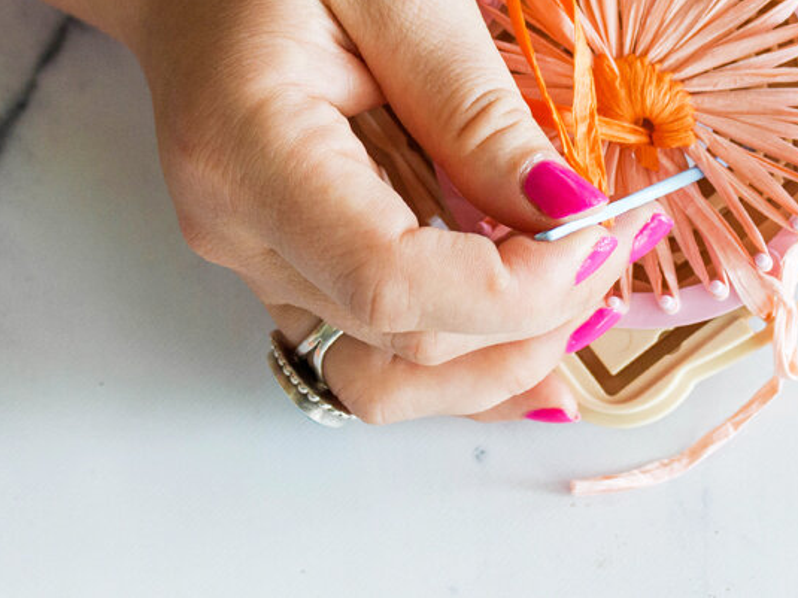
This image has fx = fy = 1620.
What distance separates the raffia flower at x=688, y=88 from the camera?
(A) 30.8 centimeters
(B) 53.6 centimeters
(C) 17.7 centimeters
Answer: (A) 30.8 centimeters
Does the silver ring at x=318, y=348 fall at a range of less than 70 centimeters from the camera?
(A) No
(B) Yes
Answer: (B) Yes
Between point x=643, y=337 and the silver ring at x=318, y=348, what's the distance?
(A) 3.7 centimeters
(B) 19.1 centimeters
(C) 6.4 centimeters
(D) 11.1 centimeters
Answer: (C) 6.4 centimeters
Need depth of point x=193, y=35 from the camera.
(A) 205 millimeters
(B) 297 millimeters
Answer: (B) 297 millimeters
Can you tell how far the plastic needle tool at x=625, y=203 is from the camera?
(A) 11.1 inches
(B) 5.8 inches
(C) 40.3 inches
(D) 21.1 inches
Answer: (A) 11.1 inches
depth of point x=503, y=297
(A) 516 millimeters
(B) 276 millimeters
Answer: (B) 276 millimeters
